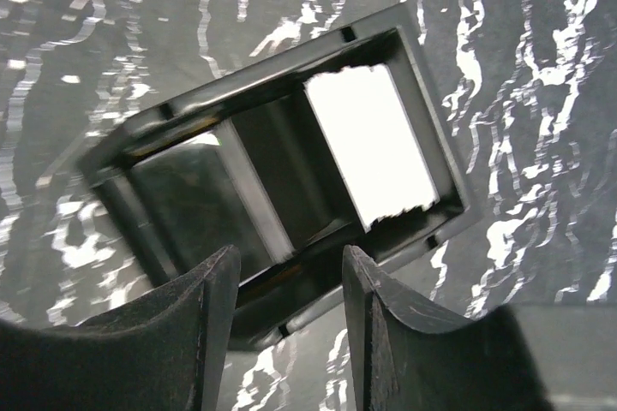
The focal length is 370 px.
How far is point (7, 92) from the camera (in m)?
0.205
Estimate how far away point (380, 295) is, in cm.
9.1
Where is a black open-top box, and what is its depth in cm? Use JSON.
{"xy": [270, 81], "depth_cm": 16.9}
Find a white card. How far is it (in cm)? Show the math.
Location: (370, 145)
Edge pixels: (342, 70), (401, 211)
Size in pixels = sqrt((401 - 342)^2 + (211 - 70)^2) = 153 px
Real size: about 8.4 cm
Depth = focal length * real size / size in pixels = 370 * 8.4 / 153 = 20.3 cm
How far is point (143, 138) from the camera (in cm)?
16.0
